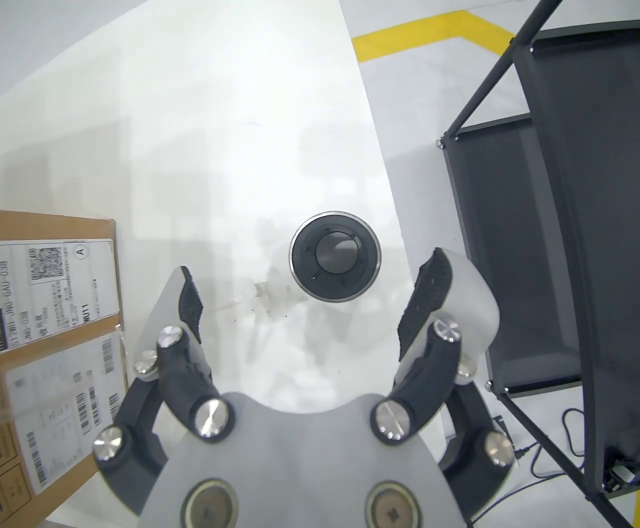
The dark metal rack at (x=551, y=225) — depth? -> approx. 24.6in
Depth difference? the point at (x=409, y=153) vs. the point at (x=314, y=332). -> approx. 21.4in
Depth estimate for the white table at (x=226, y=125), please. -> approx. 8.2in
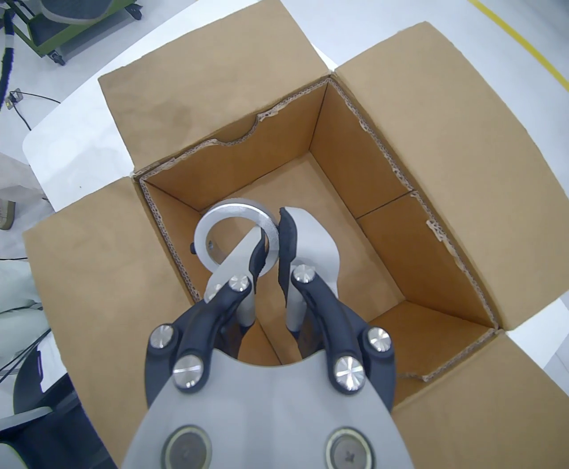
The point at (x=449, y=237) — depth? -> approx. 7.4in
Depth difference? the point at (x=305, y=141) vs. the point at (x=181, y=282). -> approx. 5.1in
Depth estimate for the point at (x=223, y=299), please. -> approx. 3.1in
